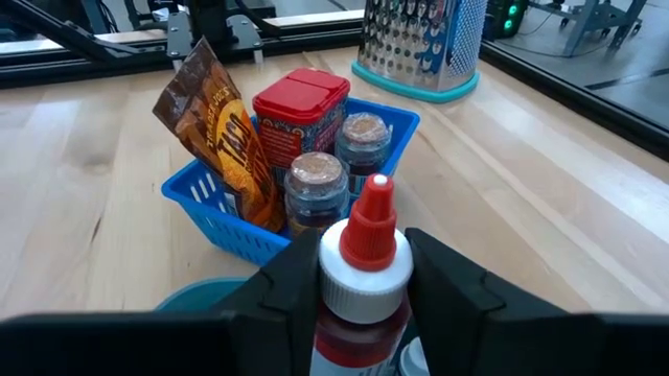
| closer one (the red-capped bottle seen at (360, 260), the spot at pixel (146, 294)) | The red-capped bottle seen at (360, 260). |
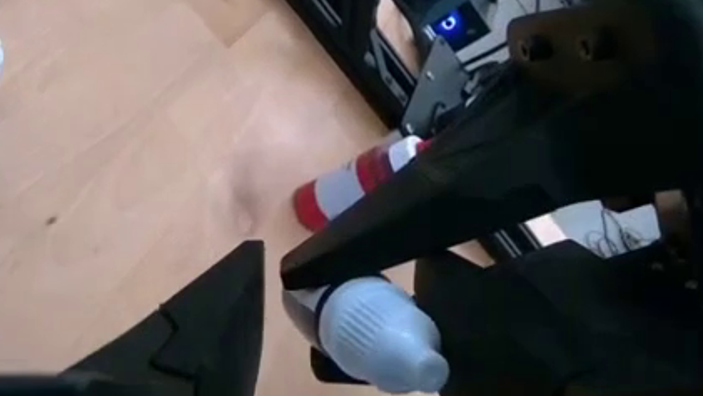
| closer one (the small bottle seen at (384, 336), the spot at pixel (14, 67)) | The small bottle seen at (384, 336). |
